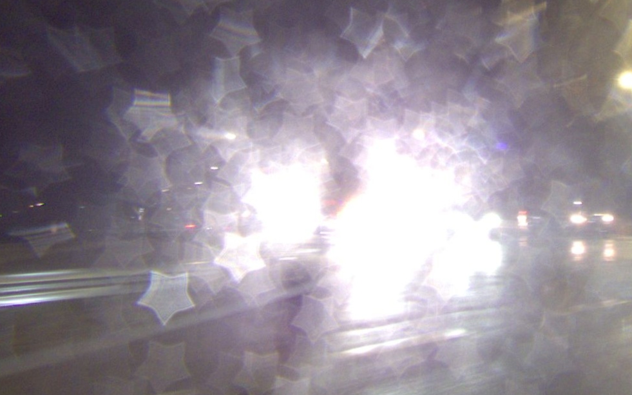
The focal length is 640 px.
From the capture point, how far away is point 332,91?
16742 mm

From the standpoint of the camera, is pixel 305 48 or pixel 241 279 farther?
pixel 305 48

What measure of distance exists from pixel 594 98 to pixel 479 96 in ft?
37.7

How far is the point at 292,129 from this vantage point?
16699mm

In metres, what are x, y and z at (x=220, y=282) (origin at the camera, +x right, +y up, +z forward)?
(-1.25, -1.09, 8.75)

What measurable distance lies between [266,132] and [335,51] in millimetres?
2771

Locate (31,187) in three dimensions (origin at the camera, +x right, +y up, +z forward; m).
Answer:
(-29.00, 1.09, 69.55)

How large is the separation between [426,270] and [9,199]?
8030 centimetres

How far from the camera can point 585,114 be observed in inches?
1921

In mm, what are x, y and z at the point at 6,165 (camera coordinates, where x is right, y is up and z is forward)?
(-30456, 3103, 67145)

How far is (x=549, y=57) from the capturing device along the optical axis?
221ft

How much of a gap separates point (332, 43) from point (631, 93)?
3195 cm

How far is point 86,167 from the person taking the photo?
66.1 meters

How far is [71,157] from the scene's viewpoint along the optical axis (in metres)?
70.2

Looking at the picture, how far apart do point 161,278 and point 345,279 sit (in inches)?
120

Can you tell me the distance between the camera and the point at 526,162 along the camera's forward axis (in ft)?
191

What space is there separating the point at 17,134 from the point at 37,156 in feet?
9.32

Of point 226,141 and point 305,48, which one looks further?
point 226,141

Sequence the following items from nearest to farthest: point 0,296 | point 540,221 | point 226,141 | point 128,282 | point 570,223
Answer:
point 0,296, point 128,282, point 570,223, point 540,221, point 226,141

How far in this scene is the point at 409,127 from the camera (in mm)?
78384

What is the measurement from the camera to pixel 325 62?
1676 cm

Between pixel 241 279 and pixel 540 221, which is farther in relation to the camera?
pixel 540 221

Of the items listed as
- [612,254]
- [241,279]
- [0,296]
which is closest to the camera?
[0,296]
